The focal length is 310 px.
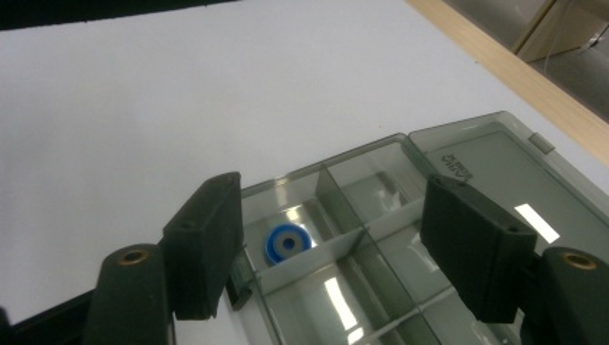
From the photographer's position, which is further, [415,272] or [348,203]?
[415,272]

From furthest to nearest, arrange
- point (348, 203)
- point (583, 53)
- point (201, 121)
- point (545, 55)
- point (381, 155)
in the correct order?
point (583, 53)
point (545, 55)
point (201, 121)
point (381, 155)
point (348, 203)

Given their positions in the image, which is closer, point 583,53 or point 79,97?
point 79,97

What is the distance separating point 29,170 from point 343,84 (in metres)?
0.261

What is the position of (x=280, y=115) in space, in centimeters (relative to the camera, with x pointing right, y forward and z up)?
(-2.0, 27.2, 4.9)

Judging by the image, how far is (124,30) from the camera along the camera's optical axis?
31.7 centimetres

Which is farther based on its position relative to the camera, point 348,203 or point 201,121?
point 201,121

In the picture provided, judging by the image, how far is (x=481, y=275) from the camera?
7.3 centimetres

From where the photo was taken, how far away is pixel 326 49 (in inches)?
13.09

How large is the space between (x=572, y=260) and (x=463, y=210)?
23 millimetres

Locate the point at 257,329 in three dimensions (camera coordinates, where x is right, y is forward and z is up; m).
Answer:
(-0.026, 0.173, -0.088)

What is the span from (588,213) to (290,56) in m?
0.287

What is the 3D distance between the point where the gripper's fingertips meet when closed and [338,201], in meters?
0.080

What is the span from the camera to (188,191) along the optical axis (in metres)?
0.221

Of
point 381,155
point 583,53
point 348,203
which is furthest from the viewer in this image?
point 583,53

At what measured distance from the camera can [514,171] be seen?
25.4 cm

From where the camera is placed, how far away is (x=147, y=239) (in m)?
0.198

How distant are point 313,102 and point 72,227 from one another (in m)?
0.205

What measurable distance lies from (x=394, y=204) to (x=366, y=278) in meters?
0.061

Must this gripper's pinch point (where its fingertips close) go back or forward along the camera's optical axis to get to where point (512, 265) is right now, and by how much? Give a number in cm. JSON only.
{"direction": "back", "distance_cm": 4.3}

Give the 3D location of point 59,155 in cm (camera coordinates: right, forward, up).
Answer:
(-17.9, 22.7, 1.2)

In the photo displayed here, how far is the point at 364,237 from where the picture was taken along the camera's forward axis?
174mm

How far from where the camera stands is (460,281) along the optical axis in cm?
8.1

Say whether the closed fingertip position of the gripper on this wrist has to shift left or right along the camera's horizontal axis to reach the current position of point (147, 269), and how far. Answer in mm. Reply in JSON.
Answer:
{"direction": "left", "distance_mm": 39}

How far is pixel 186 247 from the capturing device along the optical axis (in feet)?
0.221

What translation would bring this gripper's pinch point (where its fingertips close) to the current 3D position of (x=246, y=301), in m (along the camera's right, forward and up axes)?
(-0.039, 0.053, -0.062)

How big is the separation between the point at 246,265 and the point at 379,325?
0.088 meters
